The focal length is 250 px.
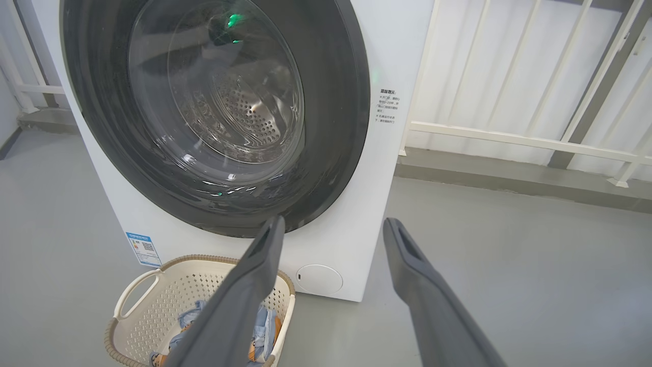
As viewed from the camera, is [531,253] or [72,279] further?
[531,253]

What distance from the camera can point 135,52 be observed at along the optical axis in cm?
37.5

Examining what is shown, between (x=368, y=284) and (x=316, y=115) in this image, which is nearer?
(x=316, y=115)

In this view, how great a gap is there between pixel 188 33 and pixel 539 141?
141.8cm

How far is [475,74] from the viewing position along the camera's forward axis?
108.1 cm

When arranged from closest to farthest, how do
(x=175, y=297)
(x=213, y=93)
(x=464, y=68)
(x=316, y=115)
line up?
(x=316, y=115) → (x=213, y=93) → (x=175, y=297) → (x=464, y=68)

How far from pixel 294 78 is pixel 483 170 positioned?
113.6cm

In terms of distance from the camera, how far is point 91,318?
1.706ft

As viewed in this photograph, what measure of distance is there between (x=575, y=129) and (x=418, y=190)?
0.793m

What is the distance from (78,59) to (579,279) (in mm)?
1298

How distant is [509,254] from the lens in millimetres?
808

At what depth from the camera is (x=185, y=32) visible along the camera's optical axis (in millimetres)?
376

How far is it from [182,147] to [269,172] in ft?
0.553

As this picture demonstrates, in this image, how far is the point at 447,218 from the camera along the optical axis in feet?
3.122

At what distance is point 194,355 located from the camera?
55 millimetres

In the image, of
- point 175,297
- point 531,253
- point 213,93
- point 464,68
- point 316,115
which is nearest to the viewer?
point 316,115

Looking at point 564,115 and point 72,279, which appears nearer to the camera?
point 72,279

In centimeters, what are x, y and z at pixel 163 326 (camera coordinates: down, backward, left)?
(28.8, -49.8, 32.4)

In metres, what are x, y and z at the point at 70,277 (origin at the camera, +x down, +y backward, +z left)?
(0.232, -0.597, 0.630)

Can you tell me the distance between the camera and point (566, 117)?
1.104 metres

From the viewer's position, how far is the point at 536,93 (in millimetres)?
1075

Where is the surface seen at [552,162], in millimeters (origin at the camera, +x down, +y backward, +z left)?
(-111, -1249, -1163)

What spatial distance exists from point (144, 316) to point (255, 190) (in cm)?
31.3
